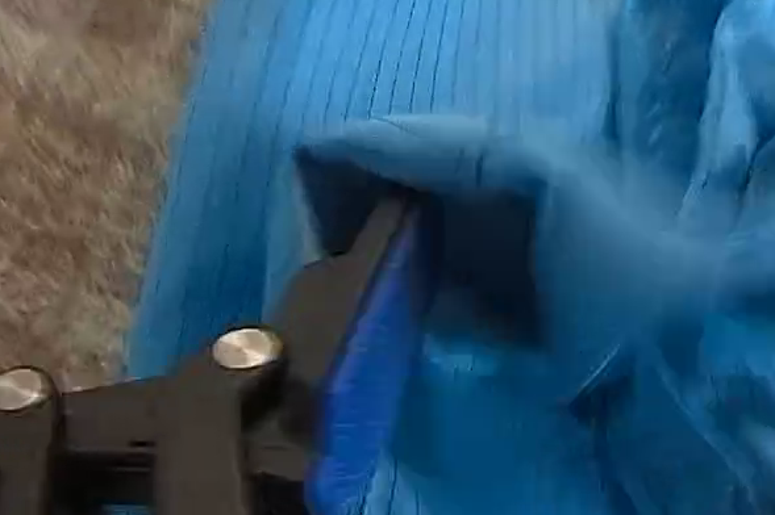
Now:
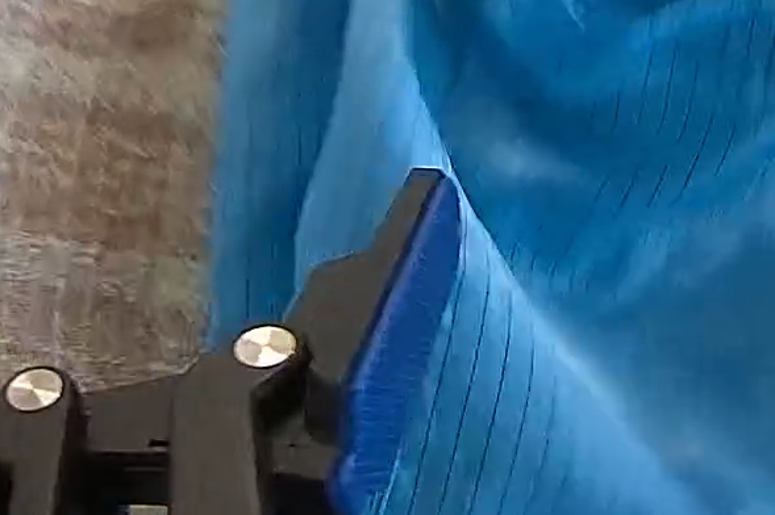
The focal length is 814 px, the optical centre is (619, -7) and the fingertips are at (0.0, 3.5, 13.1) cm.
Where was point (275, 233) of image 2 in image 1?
[222, 287]
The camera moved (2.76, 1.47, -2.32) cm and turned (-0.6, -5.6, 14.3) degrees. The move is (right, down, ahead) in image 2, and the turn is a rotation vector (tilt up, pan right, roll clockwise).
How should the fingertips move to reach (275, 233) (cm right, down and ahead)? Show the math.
Same point in image 1: (222, 287)
Lens distortion: significant, but it mostly cancels in the depth
Without the rotation = (222, 287) rotated by (0.6, 5.6, -14.3) degrees = (396, 343)
Disparity in x = 396 - 275 = 121 px
Pixels from centre = 396 - 619 = -223 px
Depth = (focal length * move right - pixels from centre * move ahead) / disparity = (814 * 2.76 - (-223) * (-2.32)) / 121 = (2246.64 - 517.36) / 121 = 1729.28 / 121 = 14.3 cm
Right of the camera ~ -6.7 cm
Down from the camera ~ 4.7 cm
Offset = (right, down, depth) - fingertips = (-6.7, 4.7, 14.3) - (0.0, 3.5, 13.1) = (-6.7, 1.2, 1.2) cm
Would closing now pinch that exact spot? no
